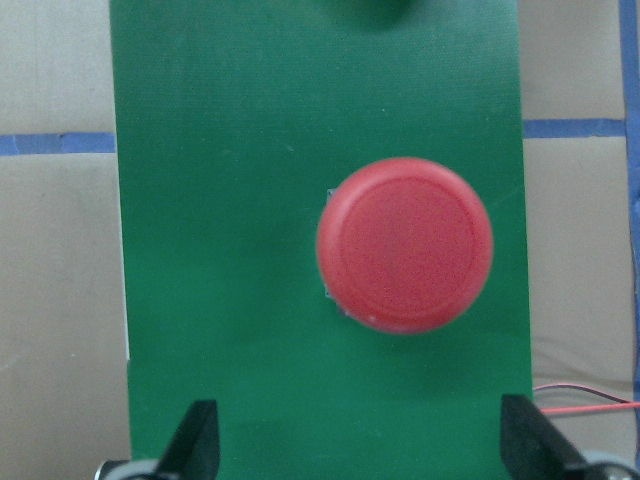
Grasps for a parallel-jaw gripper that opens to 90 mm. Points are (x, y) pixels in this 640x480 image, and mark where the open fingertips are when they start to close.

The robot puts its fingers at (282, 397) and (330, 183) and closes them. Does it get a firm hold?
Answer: No

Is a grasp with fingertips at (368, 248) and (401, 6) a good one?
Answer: No

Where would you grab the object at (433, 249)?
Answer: [[389, 358], [407, 131]]

